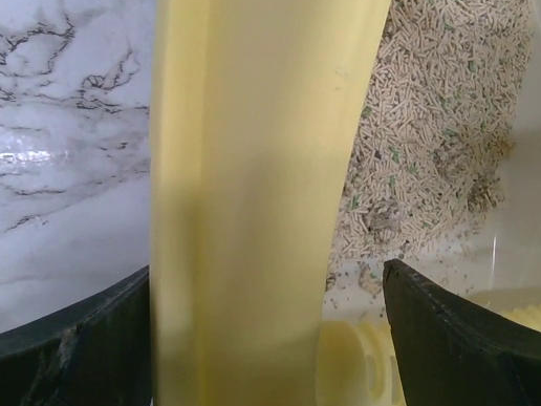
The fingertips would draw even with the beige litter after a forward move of 0.118 m.
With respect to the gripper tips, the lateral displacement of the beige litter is 0.092 m right.
